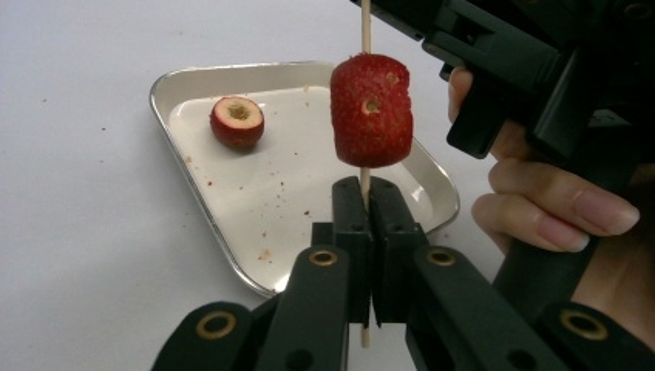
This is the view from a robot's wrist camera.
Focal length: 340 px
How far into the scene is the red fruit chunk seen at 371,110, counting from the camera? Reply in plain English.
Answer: About 8.1 centimetres.
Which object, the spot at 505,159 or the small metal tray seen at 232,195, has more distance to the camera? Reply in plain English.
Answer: That's the small metal tray seen at 232,195.
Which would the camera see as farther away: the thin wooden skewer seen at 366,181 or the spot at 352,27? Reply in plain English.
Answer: It's the spot at 352,27.
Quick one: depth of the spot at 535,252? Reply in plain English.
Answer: I'd say 11.3 centimetres.
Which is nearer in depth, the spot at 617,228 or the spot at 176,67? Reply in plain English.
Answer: Should be the spot at 617,228.
